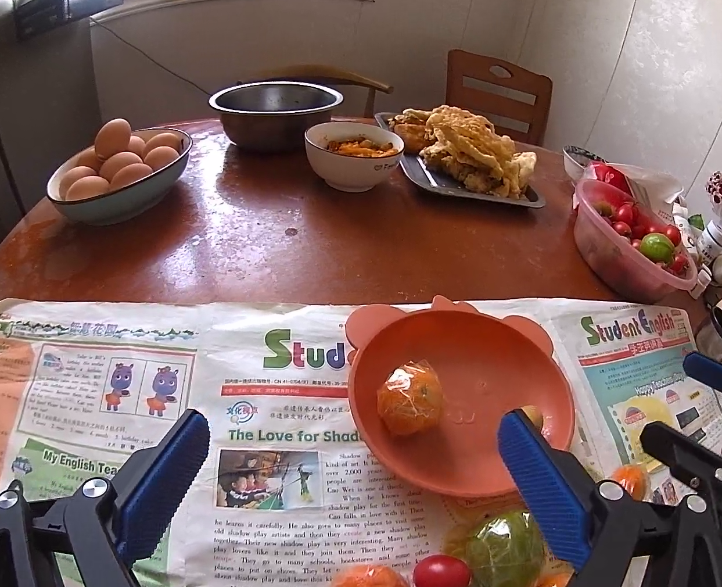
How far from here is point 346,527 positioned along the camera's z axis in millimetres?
165

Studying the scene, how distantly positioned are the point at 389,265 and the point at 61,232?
1.220 feet

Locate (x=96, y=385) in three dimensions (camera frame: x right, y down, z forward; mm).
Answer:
(-185, 61, 194)

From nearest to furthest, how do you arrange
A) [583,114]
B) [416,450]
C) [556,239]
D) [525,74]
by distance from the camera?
1. [416,450]
2. [556,239]
3. [583,114]
4. [525,74]

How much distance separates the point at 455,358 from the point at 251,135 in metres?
0.364

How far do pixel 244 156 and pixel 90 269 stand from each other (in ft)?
0.850

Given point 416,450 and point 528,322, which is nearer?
point 416,450

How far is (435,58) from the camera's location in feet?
3.539

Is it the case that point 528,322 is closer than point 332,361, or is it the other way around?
point 332,361

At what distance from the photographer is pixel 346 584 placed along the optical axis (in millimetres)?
122

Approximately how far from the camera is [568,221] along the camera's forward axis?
0.459m

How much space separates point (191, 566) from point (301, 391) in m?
0.130

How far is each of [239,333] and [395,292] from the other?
0.132m

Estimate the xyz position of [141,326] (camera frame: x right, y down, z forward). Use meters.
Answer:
(-0.165, 0.022, 0.232)

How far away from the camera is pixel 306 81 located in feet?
3.406

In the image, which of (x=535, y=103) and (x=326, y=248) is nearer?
(x=326, y=248)

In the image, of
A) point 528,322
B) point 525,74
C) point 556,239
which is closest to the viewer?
point 528,322

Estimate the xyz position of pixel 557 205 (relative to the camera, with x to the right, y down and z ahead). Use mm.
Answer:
(307, -142, 489)

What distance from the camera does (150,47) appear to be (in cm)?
77.5

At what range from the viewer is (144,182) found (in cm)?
29.3

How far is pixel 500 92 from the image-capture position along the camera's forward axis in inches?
41.23

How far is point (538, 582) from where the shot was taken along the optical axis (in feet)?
0.431

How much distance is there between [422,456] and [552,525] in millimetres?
136
